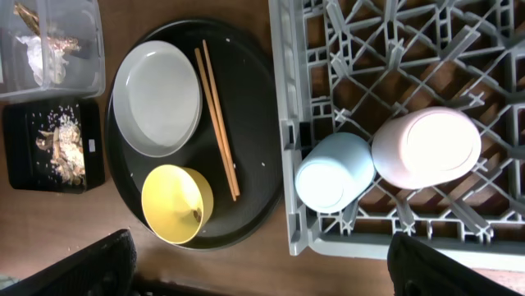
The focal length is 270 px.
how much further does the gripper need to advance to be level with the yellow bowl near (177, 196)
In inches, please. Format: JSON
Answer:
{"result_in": 11.8}
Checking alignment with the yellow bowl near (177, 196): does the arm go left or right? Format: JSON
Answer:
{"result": "left"}
